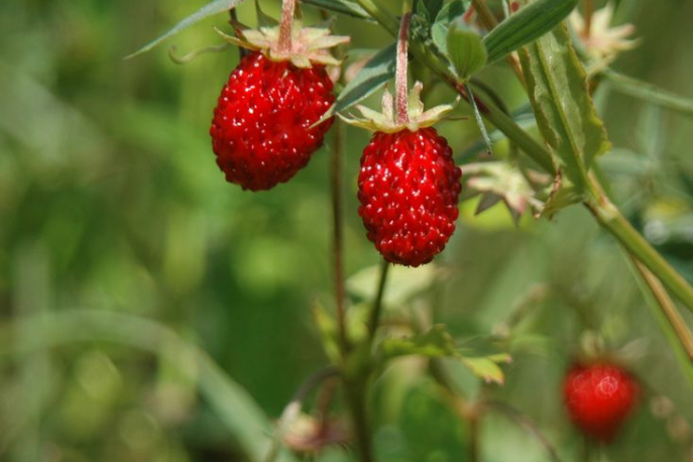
[request] How big is the wild strawberry located at x=408, y=183 along its longest side (mm)?
[reply] 18
[request] From this photo, how wide is the wild strawberry located at x=408, y=183 (mm)?
[reply] 10
[request] Estimate the distance between the camera and the wild strawberry located at x=408, y=183. (Unit: mm)
[reply] 189
